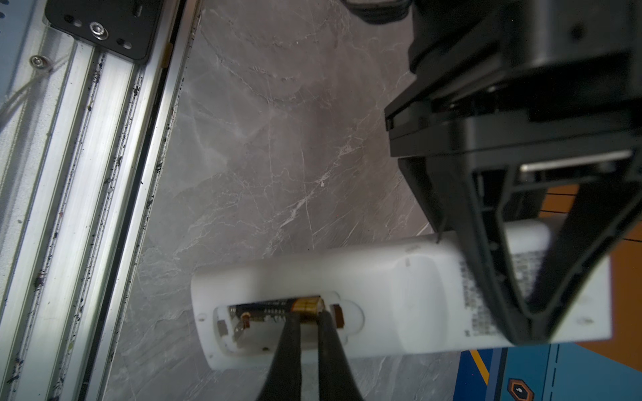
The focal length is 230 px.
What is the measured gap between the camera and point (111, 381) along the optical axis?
0.742 feet

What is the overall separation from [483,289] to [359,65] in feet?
1.149

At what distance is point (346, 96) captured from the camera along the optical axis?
348 millimetres

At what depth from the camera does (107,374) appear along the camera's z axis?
0.225 meters

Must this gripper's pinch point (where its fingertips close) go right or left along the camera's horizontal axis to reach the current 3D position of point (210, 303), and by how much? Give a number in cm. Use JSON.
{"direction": "left", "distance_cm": 4.6}

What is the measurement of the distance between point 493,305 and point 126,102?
0.314 meters

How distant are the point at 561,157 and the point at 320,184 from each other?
0.278 metres

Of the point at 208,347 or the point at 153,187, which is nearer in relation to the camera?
the point at 208,347

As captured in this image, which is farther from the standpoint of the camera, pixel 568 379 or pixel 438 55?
pixel 568 379

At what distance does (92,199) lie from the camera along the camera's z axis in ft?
0.701

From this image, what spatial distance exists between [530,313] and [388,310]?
0.051 m

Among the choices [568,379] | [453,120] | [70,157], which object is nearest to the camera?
[453,120]

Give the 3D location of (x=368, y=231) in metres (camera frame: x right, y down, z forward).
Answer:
(0.095, 0.061, 0.385)

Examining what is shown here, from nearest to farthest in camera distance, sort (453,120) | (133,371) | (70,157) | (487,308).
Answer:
(453,120) < (487,308) < (70,157) < (133,371)

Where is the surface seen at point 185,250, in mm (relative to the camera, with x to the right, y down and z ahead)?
(-143, 59, 251)

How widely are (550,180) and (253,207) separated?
26.4cm

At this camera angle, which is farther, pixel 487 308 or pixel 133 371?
pixel 133 371

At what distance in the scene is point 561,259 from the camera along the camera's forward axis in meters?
0.082

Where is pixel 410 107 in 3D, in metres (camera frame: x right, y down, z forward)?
(0.041, -0.034, 0.094)

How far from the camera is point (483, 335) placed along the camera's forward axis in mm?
93

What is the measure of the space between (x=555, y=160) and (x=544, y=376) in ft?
2.236

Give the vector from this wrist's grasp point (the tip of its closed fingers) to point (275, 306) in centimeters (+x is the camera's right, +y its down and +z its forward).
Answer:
(-1.6, -0.2, 0.9)

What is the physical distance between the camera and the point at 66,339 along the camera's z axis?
0.691 feet

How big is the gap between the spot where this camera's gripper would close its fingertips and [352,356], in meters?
0.027

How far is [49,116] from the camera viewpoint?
0.196 metres

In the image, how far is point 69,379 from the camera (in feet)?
0.700

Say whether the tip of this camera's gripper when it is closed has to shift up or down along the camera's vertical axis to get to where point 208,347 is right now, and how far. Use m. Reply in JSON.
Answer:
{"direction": "down", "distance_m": 0.018}
